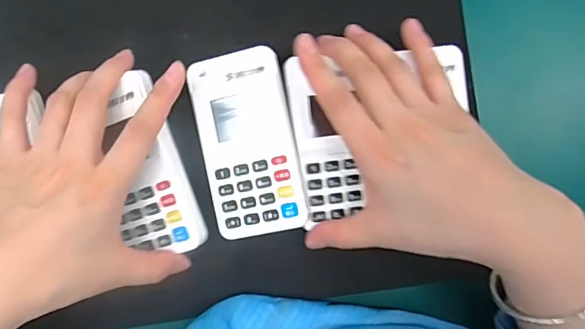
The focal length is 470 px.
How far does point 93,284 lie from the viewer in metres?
0.256

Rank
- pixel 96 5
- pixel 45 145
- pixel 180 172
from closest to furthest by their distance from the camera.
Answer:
pixel 45 145
pixel 180 172
pixel 96 5

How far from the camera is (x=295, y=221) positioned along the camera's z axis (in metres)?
0.316

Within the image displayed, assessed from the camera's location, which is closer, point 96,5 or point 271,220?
point 271,220

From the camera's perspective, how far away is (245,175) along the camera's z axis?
0.317 m

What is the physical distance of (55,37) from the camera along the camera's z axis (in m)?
0.518

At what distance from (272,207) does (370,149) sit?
0.253 feet

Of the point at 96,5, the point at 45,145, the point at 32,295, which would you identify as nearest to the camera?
the point at 32,295

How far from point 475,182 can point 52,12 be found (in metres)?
0.474

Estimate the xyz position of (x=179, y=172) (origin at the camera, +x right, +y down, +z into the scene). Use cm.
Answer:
(-7.5, 0.6, 30.7)

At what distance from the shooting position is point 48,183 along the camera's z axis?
0.252 m

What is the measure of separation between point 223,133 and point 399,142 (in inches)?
4.54

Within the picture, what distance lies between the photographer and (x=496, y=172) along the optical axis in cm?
28.1

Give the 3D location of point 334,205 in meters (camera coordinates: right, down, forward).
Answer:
(0.029, 0.028, 0.334)

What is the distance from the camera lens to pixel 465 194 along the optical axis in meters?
0.275

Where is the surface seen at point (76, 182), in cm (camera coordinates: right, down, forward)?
(-12.1, 1.0, 25.6)

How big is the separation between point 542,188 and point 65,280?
0.872 ft

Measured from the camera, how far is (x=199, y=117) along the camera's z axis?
0.319m

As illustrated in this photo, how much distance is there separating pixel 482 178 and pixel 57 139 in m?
0.245

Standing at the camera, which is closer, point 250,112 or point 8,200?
point 8,200

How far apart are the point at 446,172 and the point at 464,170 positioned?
1.1 cm

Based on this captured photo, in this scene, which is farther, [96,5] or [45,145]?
[96,5]

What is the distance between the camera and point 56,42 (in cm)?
52.1
